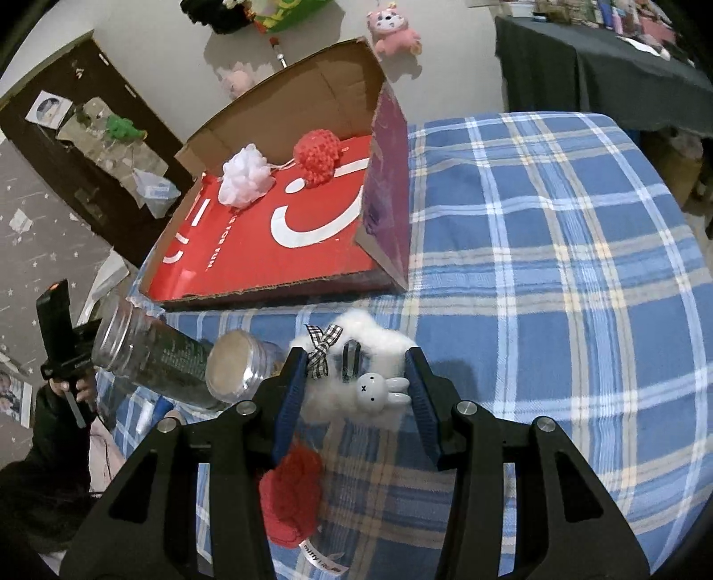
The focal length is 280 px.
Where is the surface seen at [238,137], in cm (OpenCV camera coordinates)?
(-18.5, -23.4, 36.6)

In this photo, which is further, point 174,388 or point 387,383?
point 174,388

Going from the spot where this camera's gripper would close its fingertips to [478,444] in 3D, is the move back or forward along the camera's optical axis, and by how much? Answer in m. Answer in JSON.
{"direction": "back", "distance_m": 0.071}

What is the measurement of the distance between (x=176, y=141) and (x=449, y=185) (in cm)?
184.1

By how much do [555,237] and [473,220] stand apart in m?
0.068

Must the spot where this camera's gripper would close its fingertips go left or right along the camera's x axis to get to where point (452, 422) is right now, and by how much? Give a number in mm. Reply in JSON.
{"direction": "right", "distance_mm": 28}

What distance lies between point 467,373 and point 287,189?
12.45 inches

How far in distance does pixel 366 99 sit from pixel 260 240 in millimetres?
223

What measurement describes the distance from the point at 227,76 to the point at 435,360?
4.877 feet

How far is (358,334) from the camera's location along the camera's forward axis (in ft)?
0.423

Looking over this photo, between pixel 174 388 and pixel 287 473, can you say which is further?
pixel 174 388

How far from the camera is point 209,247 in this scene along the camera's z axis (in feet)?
1.234

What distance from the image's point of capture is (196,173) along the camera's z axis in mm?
404

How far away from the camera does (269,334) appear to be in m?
0.229

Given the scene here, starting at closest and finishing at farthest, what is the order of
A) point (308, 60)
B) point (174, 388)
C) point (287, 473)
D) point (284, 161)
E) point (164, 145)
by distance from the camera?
point (287, 473)
point (174, 388)
point (308, 60)
point (284, 161)
point (164, 145)

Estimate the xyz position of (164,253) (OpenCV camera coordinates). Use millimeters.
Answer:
(-293, -49, 350)

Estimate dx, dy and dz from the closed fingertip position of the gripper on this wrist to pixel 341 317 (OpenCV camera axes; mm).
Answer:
(-8, -20, 10)

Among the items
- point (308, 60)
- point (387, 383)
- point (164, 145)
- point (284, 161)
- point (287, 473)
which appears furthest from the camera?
point (164, 145)

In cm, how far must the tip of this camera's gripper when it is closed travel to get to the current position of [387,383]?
2.9

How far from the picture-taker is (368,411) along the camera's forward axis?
101mm

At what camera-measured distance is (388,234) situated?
17.6cm

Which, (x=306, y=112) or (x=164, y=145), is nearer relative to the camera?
(x=306, y=112)

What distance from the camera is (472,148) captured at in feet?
0.801

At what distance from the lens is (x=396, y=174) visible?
219 mm

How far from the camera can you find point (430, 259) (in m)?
0.199

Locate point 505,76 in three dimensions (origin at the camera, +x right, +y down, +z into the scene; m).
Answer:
(0.644, -0.889, 0.786)

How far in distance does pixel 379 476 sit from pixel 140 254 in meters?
1.552
